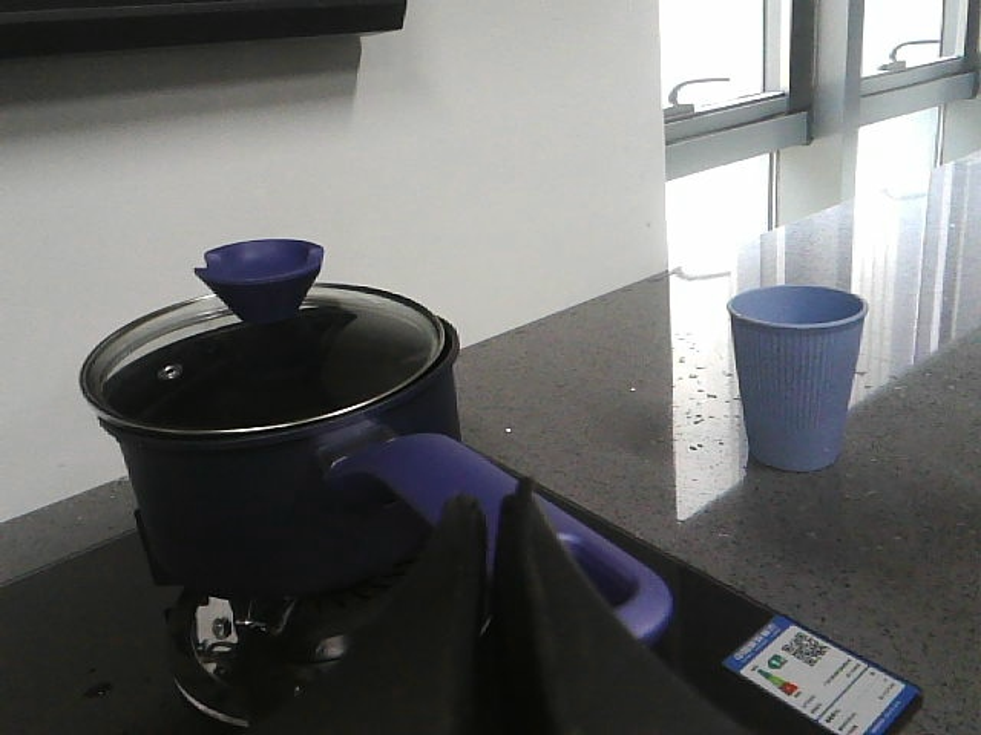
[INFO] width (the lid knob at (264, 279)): 47 millimeters
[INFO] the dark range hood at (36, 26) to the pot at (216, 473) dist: 314 millimeters
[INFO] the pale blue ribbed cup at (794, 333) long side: 123 millimeters
